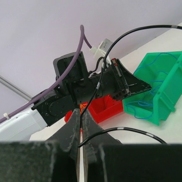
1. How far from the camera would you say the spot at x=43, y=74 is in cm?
91.6cm
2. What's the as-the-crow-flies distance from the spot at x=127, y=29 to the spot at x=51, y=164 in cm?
69.6cm
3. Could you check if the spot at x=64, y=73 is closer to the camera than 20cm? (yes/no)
no
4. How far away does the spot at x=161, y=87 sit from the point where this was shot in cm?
37.0cm
